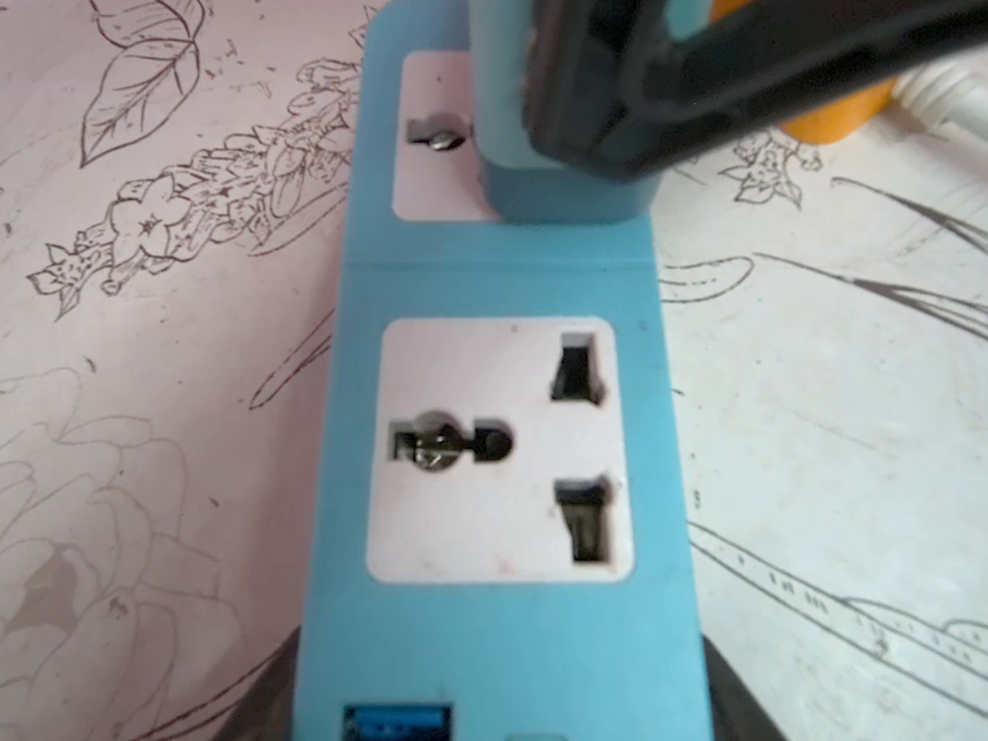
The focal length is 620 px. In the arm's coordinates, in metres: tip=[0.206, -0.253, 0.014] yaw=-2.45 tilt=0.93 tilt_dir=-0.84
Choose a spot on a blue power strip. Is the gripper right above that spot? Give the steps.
Blue power strip: at (499, 711)
Going straight down, the gripper lands at: (506, 664)
Error right in the image ≈ 0.001 m
Error up in the image ≈ -0.003 m
Image right, in the arm's axes = (cos(yaw), sin(yaw)) = (cos(-2.45), sin(-2.45)) = (-0.770, -0.638)
Image up, in the arm's axes = (-sin(yaw), cos(yaw)) = (0.638, -0.770)
Move = error right × image right + error up × image up = 0.001 × (-0.770, -0.638) + (-0.003) × (0.638, -0.770) = (-0.003, 0.002) m
New position = tip + move = (0.206, -0.253) + (-0.003, 0.002) = (0.203, -0.251) m
Length of the move = √((-0.003)² + 0.002²) = 0.004 m
Lined up (within 0.02 m)? 0.004 < 0.02, so yes
